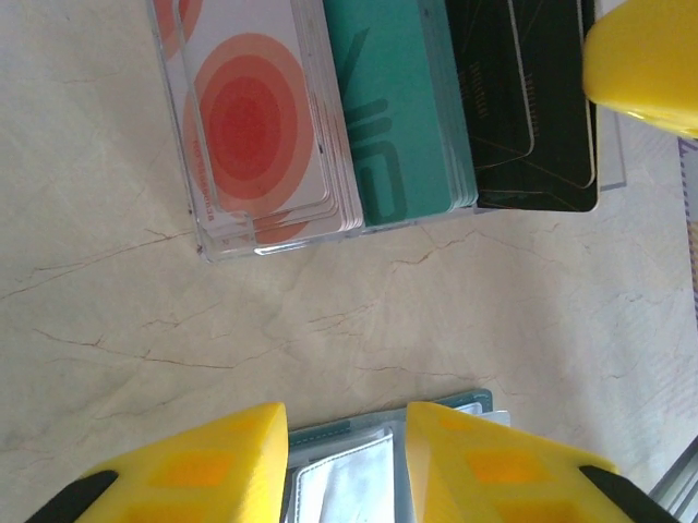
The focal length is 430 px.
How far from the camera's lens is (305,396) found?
0.566 ft

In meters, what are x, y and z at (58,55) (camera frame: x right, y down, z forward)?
(-0.086, -0.063, 0.127)

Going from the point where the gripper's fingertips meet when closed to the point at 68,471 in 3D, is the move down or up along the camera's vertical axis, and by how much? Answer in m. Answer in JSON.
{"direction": "down", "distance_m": 0.025}

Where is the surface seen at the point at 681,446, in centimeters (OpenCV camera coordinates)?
(34.7, 18.8, 43.5)

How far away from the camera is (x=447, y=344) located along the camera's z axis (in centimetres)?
22.6

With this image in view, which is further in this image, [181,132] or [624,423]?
[624,423]

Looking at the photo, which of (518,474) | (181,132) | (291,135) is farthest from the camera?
(181,132)

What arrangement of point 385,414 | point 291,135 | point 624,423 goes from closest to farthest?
point 291,135 < point 385,414 < point 624,423

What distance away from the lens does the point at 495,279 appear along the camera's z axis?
0.837 ft

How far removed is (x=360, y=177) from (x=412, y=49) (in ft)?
0.122

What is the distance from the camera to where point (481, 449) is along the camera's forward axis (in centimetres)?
6.9

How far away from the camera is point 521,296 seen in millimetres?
272

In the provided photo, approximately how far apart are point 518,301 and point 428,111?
7.44 inches

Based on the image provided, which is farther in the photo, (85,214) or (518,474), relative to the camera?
(85,214)

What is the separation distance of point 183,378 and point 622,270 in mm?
376

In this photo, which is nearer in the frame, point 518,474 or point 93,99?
point 518,474

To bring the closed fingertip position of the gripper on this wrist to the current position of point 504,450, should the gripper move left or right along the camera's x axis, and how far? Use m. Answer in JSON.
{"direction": "right", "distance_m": 0.026}

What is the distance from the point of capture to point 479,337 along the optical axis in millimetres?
242

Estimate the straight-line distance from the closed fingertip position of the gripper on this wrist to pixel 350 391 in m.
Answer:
0.096

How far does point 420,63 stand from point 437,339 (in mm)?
145

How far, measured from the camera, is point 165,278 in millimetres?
142

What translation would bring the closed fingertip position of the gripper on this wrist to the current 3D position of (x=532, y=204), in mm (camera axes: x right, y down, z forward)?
(47, -50, 16)

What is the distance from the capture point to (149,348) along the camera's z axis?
0.138m

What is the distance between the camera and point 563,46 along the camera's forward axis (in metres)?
0.094

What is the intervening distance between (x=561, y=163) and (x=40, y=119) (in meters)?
0.143

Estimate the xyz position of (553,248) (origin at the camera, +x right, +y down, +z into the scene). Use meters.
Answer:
(0.148, -0.010, 0.300)

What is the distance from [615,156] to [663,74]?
0.361 meters
